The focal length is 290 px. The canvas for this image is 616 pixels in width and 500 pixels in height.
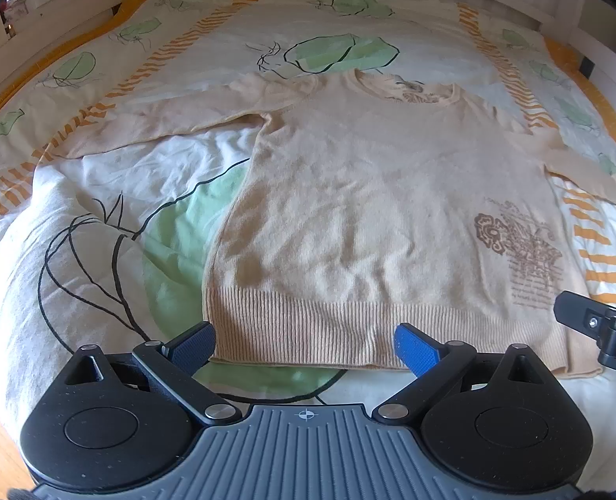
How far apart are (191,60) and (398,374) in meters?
0.675

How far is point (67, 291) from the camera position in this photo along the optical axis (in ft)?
0.449

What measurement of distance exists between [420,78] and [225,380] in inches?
21.39

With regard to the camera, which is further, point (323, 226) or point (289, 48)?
point (289, 48)

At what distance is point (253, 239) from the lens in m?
0.251

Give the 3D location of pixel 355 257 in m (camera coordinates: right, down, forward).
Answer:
(0.039, 0.006, 0.239)

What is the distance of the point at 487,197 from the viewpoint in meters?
0.276

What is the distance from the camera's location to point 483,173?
301mm

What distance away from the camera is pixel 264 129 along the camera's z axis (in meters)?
0.337

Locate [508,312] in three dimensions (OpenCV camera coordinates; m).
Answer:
(0.176, 0.054, 0.209)

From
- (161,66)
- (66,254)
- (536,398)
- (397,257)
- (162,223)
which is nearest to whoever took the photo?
(536,398)

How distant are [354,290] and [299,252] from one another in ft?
0.183

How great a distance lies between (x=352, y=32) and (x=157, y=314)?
2.477 ft

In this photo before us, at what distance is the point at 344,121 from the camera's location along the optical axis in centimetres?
35.1

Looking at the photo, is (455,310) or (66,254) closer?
(66,254)

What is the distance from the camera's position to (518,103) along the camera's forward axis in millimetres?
442

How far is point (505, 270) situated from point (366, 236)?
0.460 feet

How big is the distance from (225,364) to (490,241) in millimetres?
261

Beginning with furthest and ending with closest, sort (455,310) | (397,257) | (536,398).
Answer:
(397,257), (455,310), (536,398)

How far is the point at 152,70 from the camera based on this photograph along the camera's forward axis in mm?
493

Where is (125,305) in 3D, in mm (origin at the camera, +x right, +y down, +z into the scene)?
(-119, 36, 163)

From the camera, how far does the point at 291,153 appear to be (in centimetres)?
31.0
